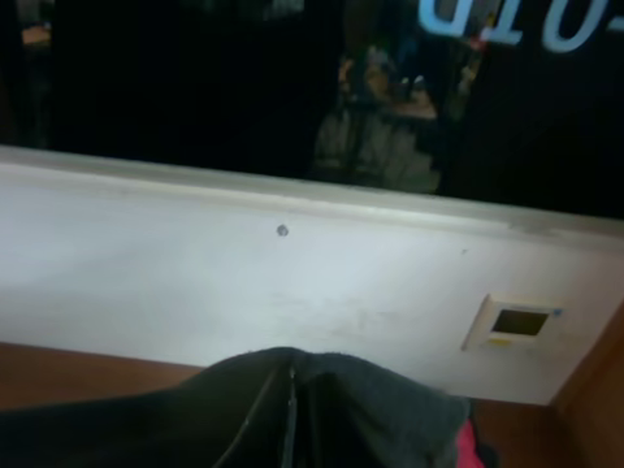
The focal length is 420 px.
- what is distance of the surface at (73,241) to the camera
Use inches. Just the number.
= 25.7
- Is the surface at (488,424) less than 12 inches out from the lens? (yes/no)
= No.
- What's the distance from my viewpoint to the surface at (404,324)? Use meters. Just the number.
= 0.728
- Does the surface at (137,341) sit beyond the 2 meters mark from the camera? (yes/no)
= No.
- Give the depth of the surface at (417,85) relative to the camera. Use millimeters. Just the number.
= 564
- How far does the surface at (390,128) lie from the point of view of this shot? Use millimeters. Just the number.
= 596
